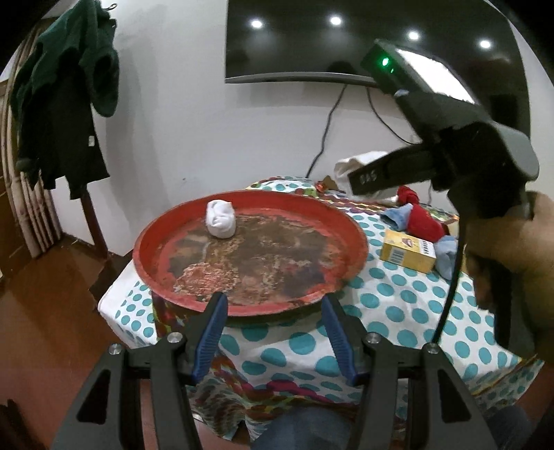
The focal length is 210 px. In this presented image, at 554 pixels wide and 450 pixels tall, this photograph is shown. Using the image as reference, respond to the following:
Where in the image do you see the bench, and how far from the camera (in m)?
(398,305), 0.211 m

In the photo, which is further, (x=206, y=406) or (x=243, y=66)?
(x=243, y=66)

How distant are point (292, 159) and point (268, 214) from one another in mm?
259

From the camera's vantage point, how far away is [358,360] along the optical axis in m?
0.07

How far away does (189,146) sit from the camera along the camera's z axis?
659 millimetres

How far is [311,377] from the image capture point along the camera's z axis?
17.0 centimetres

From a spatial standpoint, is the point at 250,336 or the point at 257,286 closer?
the point at 250,336

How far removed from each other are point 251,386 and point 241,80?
61.4cm

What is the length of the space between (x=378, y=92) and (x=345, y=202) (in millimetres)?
331

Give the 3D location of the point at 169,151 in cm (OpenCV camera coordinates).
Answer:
(-39.0, -33.1, 68.7)

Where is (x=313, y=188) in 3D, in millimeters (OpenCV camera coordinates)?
(103, -130, 526)

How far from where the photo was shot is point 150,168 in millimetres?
747

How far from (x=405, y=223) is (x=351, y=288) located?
227 mm

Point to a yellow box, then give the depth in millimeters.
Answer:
[409, 250], 261 millimeters

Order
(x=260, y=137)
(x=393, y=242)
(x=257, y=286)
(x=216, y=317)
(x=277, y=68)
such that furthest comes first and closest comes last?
1. (x=260, y=137)
2. (x=277, y=68)
3. (x=393, y=242)
4. (x=257, y=286)
5. (x=216, y=317)

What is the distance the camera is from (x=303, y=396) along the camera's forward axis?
0.21 m

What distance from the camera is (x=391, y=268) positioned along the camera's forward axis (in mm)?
273

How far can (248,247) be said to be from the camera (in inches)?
12.53

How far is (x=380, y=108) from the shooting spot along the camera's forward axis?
1.454 ft

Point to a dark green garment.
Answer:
[66, 90]
